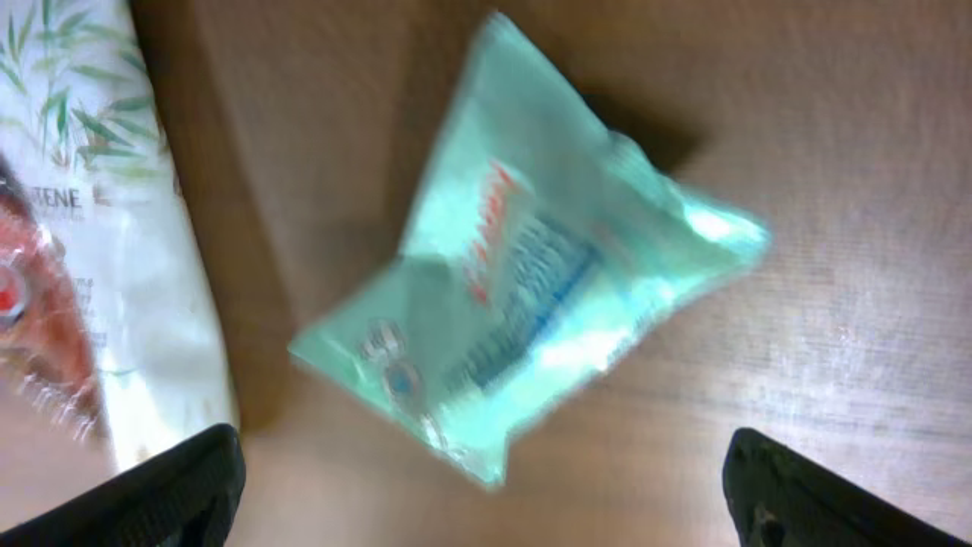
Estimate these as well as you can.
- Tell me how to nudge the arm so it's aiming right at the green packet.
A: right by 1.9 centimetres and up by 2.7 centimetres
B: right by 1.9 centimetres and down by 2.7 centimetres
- A
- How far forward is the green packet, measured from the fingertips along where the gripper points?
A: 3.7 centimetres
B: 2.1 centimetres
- A
